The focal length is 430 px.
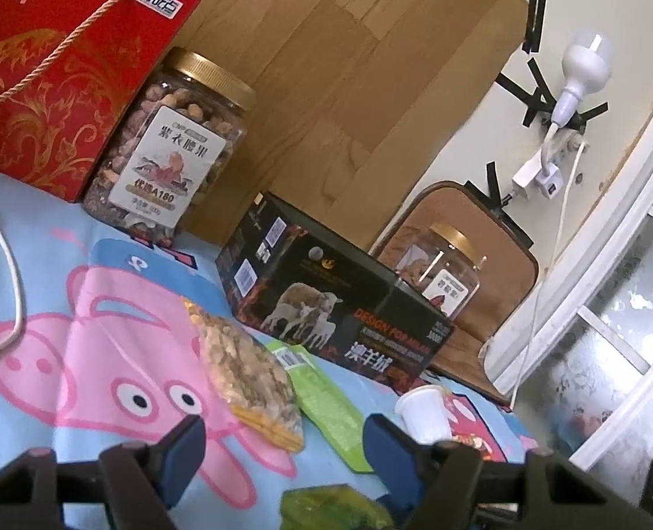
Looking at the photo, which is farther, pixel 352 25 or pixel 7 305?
pixel 352 25

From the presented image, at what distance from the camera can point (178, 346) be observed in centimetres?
22.6

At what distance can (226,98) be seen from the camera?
1.058 ft

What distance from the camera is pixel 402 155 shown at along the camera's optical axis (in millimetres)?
552

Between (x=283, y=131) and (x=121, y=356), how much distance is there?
35.8 cm

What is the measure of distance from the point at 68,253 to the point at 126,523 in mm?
213

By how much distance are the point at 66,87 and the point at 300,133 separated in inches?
11.07

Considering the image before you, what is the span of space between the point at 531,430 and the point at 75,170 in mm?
844

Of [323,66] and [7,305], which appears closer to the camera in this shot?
[7,305]

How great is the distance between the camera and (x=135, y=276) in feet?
0.849

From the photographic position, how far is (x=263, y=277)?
0.304 metres

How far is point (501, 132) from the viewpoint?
59.5 cm

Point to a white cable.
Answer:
(19, 298)

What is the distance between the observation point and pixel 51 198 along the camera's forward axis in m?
0.276

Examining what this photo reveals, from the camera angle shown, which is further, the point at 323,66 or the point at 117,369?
the point at 323,66

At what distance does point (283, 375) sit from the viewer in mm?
230

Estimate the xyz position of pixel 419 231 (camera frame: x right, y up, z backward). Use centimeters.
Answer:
(13.0, 4.9, -59.4)

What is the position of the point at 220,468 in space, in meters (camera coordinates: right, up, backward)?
(-0.045, -0.086, -0.165)
